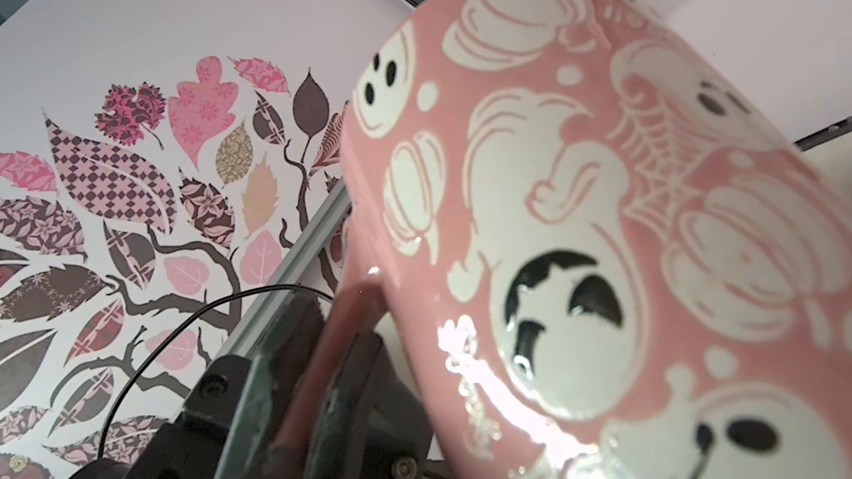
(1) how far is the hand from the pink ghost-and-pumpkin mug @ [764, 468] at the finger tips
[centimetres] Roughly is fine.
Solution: 5 cm.
